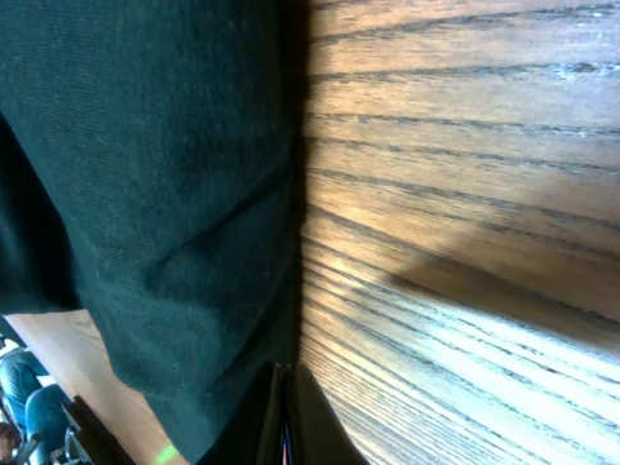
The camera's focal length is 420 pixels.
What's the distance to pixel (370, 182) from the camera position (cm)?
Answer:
10 centimeters.
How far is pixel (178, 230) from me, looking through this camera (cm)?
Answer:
9 centimeters.
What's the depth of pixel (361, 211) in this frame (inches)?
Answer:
4 inches.
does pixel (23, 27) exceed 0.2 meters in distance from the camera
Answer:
No.
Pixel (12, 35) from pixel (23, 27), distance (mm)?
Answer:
5 millimeters.
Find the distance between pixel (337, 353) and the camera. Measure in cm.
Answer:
13 centimeters.
